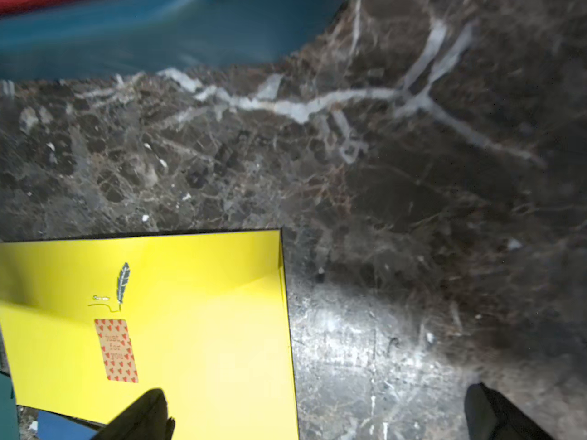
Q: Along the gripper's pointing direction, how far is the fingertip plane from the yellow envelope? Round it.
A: Along where the gripper points, the separation between its tips and the yellow envelope is 6 centimeters.
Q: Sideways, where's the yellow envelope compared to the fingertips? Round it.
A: The lateral shift required before the jaws line up with the yellow envelope is 6 centimeters left.
